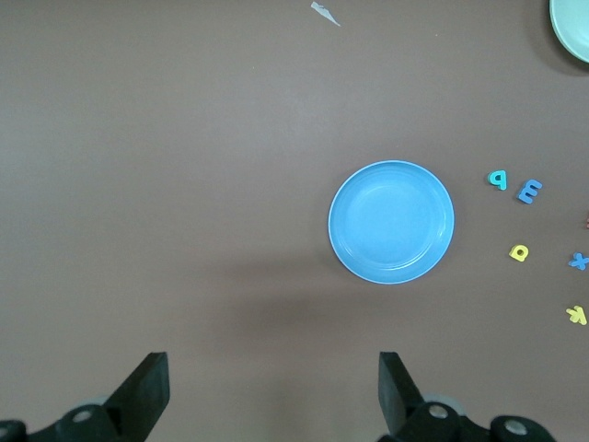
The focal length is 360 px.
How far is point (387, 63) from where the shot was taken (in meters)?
0.55

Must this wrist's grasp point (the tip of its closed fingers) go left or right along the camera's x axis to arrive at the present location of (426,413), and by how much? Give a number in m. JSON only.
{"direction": "right", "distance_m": 0.048}

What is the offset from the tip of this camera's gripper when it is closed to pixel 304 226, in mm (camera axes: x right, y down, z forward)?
(22, -59, 422)

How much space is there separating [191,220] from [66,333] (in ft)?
1.00

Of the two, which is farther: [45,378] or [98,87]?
[45,378]

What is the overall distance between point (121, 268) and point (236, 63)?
1.263 ft

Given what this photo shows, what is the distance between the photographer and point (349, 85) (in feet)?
1.81

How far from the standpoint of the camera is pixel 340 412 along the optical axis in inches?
24.88

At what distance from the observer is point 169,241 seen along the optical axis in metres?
0.59

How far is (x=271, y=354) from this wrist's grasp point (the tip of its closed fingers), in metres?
0.48

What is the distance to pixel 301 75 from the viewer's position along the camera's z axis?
55.2cm

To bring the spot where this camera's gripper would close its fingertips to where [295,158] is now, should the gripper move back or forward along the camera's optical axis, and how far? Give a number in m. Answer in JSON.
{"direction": "forward", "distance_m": 0.407}

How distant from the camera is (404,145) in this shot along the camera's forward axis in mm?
565

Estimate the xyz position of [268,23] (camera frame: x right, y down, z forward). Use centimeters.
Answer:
(-4.4, -30.8, 54.2)

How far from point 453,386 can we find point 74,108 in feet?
2.59

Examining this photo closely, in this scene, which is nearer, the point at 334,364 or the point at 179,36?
the point at 179,36

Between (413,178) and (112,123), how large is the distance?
0.49 m

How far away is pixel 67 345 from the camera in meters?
0.62

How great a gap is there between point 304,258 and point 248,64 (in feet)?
1.05

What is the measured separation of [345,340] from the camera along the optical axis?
612mm

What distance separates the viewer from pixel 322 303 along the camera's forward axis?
604 mm

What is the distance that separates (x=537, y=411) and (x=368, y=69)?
25.71 inches

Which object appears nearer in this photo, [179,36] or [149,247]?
[179,36]

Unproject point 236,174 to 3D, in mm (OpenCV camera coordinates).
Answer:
(-99, -82, 576)

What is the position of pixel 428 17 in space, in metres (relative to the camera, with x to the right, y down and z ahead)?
(0.199, -0.314, 0.536)
